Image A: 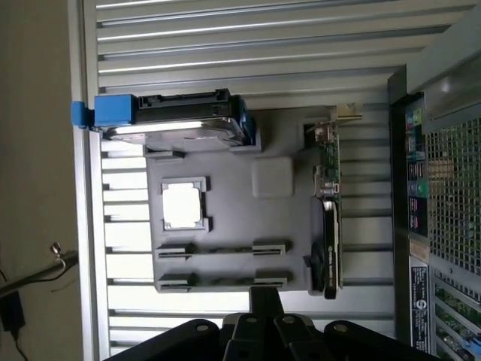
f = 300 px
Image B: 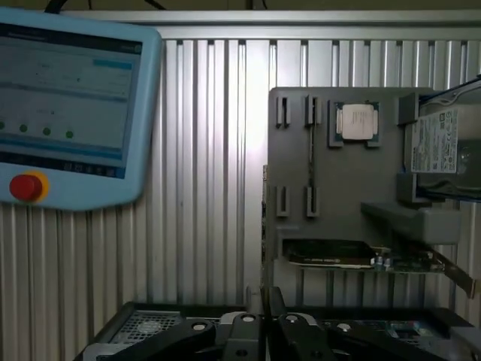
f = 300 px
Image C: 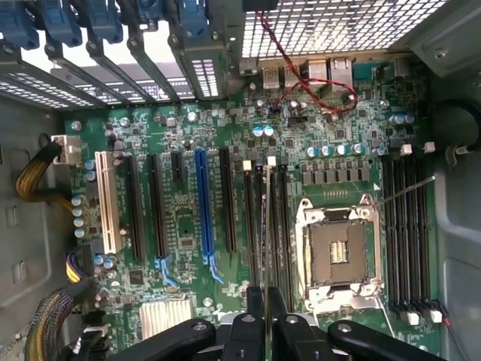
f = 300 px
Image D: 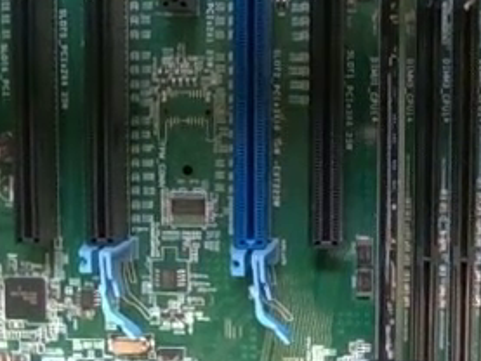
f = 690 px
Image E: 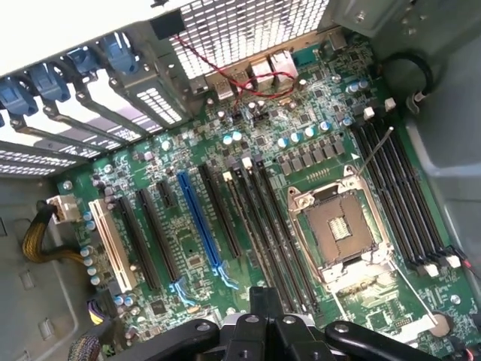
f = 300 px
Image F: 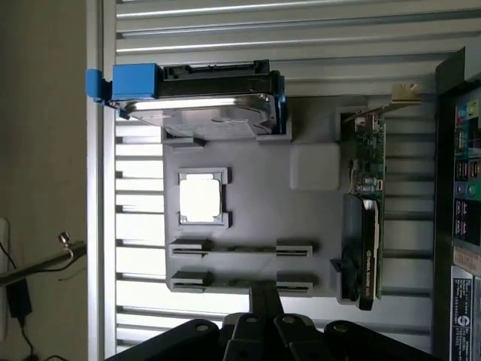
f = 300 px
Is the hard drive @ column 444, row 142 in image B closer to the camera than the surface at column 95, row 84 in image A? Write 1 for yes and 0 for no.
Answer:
1
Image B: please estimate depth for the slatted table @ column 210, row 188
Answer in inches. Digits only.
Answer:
15.1
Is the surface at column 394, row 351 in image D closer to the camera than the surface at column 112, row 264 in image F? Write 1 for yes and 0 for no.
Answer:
1
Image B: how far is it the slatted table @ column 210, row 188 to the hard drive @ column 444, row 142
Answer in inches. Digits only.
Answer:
10.3
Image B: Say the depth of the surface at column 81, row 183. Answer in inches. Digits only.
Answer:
13.7
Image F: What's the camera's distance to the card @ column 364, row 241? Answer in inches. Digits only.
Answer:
9.0
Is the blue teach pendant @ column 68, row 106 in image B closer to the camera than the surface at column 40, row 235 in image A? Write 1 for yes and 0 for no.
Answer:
1
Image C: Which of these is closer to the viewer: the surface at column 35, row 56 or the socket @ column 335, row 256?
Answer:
surface at column 35, row 56
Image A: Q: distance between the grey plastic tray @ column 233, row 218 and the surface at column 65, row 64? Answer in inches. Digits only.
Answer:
55.0
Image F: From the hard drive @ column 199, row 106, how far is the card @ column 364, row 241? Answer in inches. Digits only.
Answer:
6.3
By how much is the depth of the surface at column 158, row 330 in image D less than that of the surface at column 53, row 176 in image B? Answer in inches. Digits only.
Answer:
5.5
